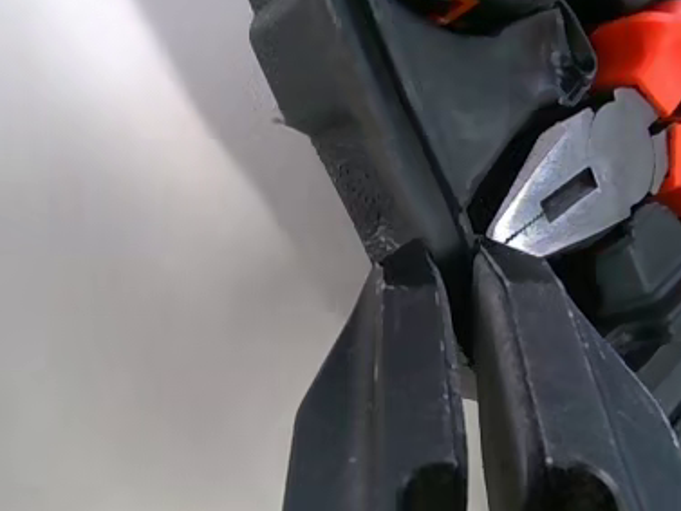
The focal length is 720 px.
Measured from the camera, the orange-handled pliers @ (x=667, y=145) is 4.8 in away.
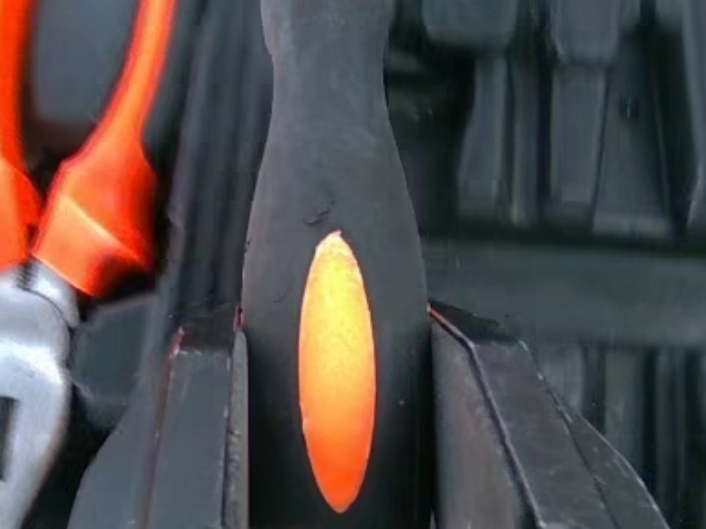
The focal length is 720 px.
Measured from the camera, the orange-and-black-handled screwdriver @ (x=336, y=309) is 3.2 in away.
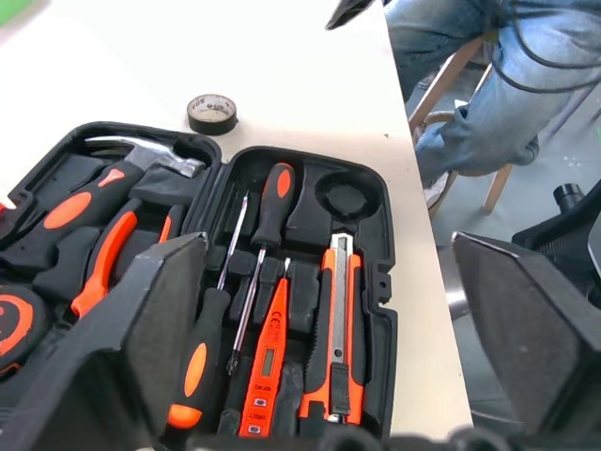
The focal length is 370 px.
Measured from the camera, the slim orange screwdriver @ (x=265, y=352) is 8.8 in away.
